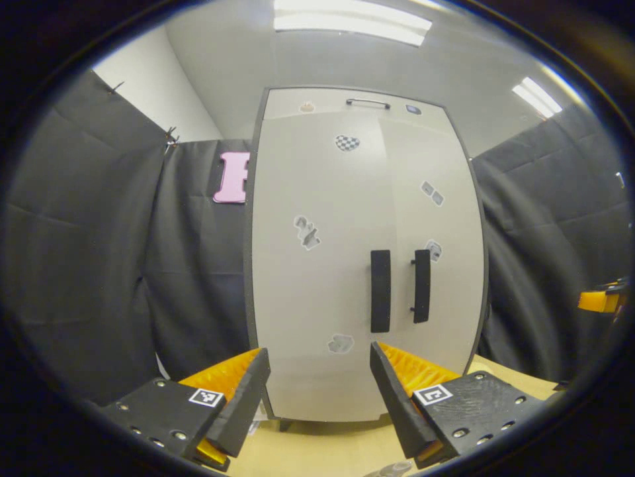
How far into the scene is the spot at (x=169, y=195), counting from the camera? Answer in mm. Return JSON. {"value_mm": 895}
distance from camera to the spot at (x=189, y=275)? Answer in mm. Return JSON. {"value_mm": 844}
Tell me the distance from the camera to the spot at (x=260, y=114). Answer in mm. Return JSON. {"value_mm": 430}
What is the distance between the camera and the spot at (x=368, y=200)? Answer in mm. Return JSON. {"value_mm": 383}
